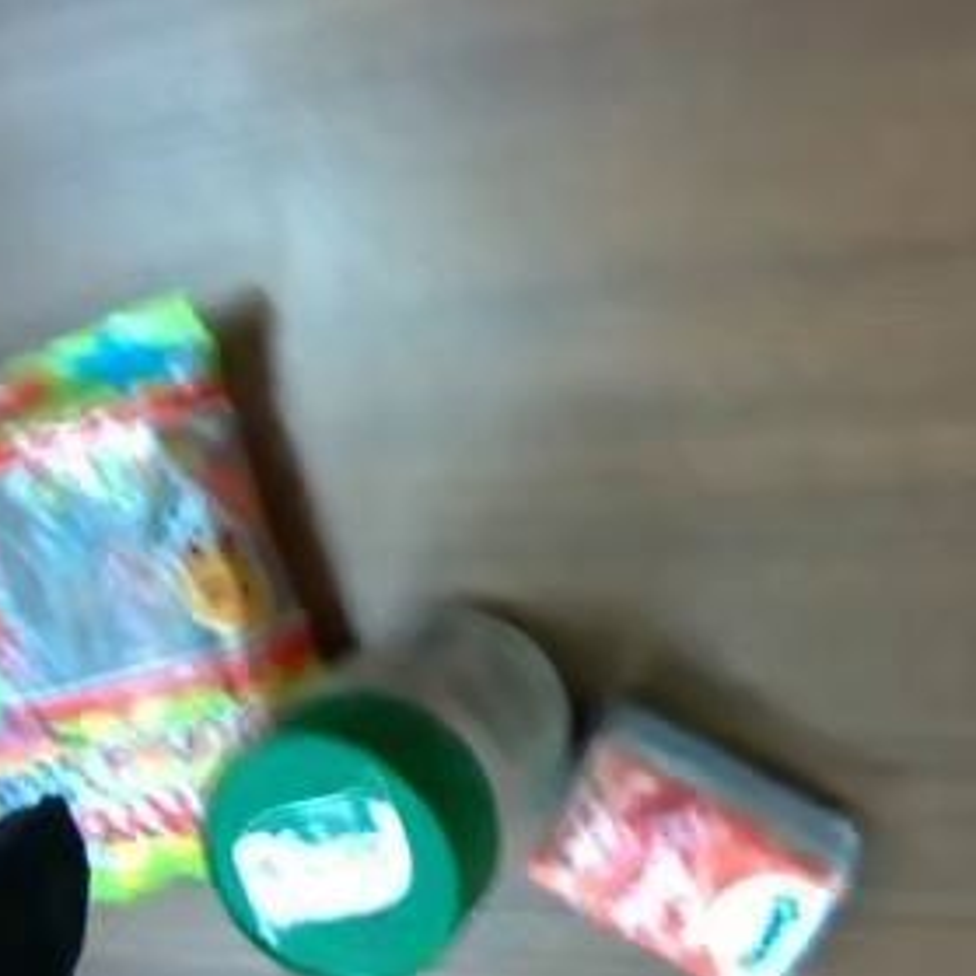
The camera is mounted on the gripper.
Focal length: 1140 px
How wide is the red packet at (x=690, y=855), for grasping purposes, in centimetres?
About 7.0 cm.
